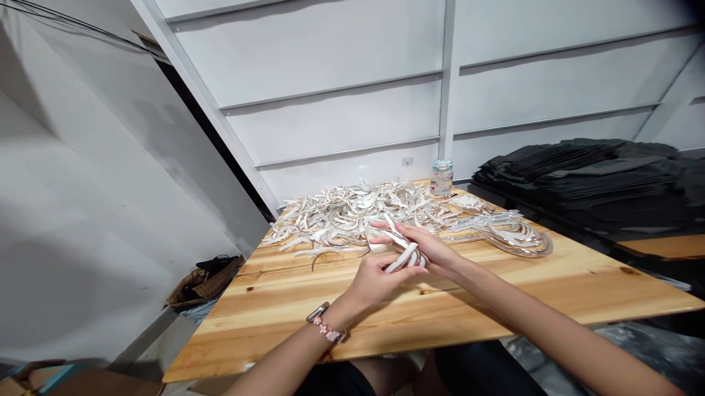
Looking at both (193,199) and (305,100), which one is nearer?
(305,100)

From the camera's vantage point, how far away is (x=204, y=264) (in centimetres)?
121.9

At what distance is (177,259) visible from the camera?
1.22m

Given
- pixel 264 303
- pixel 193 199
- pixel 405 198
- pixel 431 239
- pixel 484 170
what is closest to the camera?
pixel 431 239

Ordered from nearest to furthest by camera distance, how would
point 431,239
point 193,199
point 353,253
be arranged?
point 431,239 < point 353,253 < point 193,199

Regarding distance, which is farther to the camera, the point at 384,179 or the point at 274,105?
the point at 384,179

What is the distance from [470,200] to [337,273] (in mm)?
530

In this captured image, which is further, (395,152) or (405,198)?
(395,152)

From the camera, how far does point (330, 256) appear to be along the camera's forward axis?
0.45 meters

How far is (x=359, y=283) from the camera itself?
251 mm

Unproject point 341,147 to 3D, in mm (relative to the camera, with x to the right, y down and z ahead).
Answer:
(-53, -300, 765)

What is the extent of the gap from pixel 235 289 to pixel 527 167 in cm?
95.9

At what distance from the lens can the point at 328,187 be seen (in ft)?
2.85

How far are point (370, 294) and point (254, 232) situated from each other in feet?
5.02

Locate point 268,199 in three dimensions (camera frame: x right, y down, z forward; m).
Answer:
(-0.435, 0.006, 0.881)

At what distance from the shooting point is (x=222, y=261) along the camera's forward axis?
1.25 meters

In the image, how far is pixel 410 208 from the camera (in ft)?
1.90

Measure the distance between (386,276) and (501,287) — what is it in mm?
147

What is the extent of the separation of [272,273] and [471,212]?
603 mm

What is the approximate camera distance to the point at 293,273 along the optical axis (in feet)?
1.35

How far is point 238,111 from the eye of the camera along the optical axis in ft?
2.22

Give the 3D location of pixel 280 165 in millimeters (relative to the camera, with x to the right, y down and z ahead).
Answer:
(-350, -209, 825)

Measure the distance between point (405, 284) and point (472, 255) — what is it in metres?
0.18
